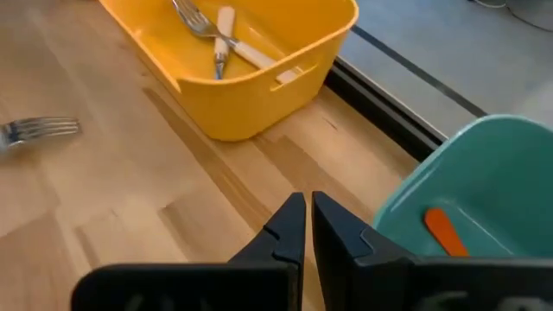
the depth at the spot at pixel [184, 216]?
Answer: Approximately 0.189 m
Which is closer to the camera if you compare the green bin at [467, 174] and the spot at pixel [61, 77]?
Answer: The green bin at [467, 174]
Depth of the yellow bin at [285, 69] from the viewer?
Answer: Approximately 0.173 m
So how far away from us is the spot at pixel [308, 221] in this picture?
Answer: Approximately 0.196 m
